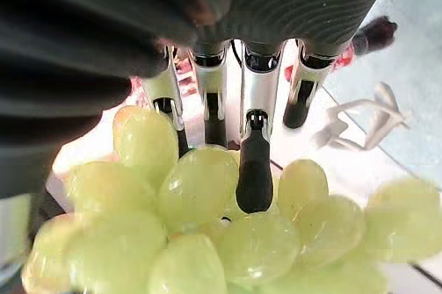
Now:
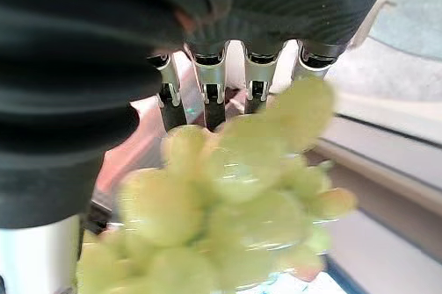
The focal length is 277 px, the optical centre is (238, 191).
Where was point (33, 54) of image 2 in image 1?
on the gripper
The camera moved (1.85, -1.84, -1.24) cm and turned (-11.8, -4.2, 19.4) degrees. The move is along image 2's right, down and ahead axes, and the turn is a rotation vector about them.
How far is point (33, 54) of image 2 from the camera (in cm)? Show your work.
Match in image 1: it moves with the camera, so can't triangulate
Depth by eye: about 4.5 cm
